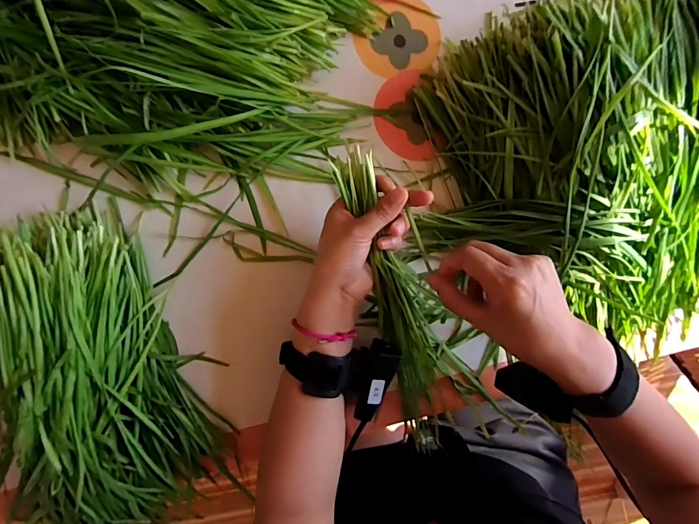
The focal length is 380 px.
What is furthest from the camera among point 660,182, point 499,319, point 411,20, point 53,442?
point 411,20

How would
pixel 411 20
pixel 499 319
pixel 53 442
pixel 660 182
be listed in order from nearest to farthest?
pixel 499 319 < pixel 53 442 < pixel 660 182 < pixel 411 20

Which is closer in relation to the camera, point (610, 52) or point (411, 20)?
point (610, 52)

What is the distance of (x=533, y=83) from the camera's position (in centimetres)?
33.2

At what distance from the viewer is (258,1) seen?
36.3 cm

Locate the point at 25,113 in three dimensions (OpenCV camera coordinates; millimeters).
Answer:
(-316, -145, 367)

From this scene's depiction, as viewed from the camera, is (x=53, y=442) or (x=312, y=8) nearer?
(x=53, y=442)

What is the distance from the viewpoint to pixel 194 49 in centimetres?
34.9

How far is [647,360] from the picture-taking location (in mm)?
397

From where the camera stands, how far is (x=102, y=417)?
328 millimetres

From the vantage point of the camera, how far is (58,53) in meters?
0.342

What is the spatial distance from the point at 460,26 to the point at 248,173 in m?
0.286

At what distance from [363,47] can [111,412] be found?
0.436 meters

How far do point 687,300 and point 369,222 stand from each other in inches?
13.87

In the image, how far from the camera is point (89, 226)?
353mm

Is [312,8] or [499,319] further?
[312,8]

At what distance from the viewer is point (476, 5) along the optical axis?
1.385ft

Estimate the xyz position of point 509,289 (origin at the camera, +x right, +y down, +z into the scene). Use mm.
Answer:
(108, 19, 255)

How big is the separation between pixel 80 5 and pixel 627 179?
52.3cm

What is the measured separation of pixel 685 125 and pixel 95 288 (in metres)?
0.548

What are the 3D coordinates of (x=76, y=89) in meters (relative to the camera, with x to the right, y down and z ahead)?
(-0.254, -0.160, 0.351)

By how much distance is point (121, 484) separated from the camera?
0.341 metres

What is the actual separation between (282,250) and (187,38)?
212mm
